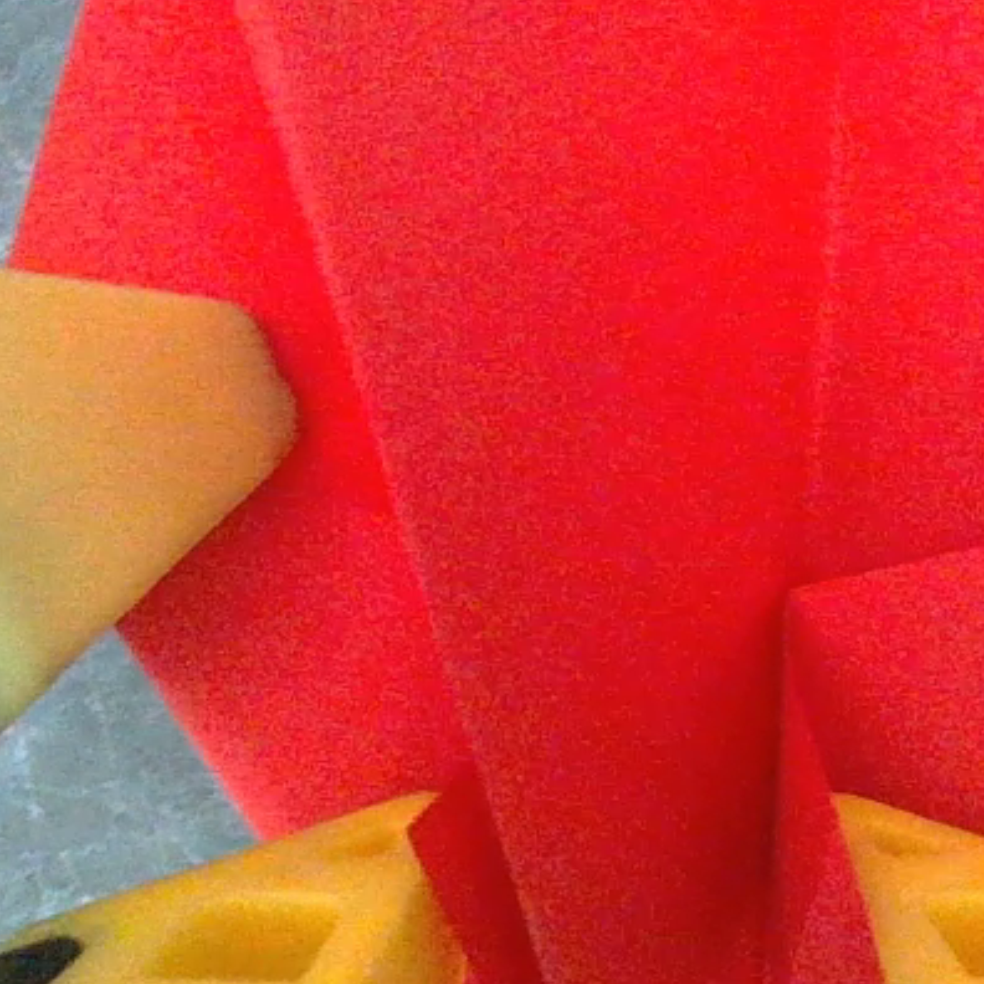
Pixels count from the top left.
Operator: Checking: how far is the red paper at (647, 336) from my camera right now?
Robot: That's 7.6cm.
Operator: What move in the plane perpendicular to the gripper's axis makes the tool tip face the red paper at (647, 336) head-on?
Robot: 0.1cm to the right and 4.9cm up, then it's aligned.
